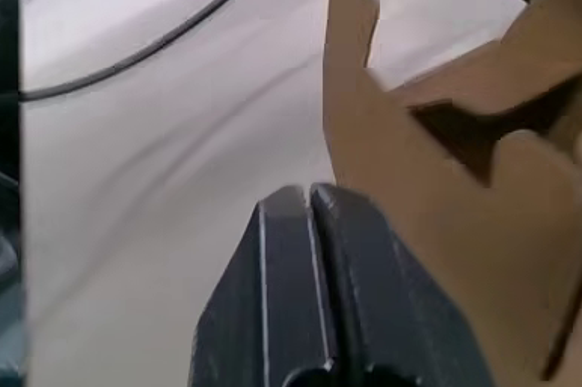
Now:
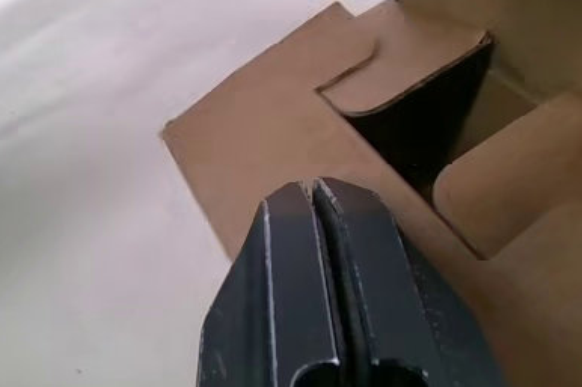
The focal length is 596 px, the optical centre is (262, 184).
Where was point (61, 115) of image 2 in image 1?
[181, 113]
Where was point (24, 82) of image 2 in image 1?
[142, 80]
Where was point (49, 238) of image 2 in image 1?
[179, 218]
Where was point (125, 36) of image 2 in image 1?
[238, 51]
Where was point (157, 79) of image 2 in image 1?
[272, 91]
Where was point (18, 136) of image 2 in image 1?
[141, 128]
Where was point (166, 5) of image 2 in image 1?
[276, 27]
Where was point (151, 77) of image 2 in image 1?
[266, 89]
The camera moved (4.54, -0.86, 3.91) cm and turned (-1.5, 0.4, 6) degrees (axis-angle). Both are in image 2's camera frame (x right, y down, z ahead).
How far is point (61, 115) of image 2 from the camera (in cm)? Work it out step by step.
Same point in image 1: (181, 113)
Lens distortion: small
Without the rotation = (181, 113) rotated by (1.5, -0.4, -6) degrees = (169, 106)
Disparity in x = 169 - 61 = 108 px
Pixels from centre = 169 - 262 = -93 px
Depth = (focal length × move right - pixels from centre × move ahead) / disparity = (596 × 4.54 - (-93) × 3.91) / 108 = (2705.84 - (-363.63)) / 108 = 3069.47 / 108 = 28.4 cm
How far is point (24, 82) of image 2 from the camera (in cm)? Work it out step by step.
Same point in image 1: (142, 80)
Lens distortion: small
Without the rotation = (142, 80) rotated by (1.5, -0.4, -6) degrees = (126, 77)
Disparity in x = 126 - 24 = 102 px
Pixels from centre = 126 - 262 = -136 px
Depth = (focal length × move right - pixels from centre × move ahead) / disparity = (596 × 4.54 - (-136) × 3.91) / 102 = (2705.84 - (-531.76)) / 102 = 3237.6 / 102 = 31.7 cm
